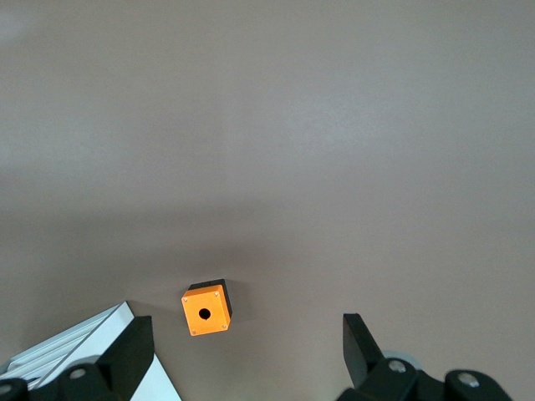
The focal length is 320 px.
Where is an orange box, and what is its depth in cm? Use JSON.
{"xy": [206, 307], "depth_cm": 59.9}
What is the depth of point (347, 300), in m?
0.65
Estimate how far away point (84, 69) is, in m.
0.60
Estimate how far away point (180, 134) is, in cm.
61.2
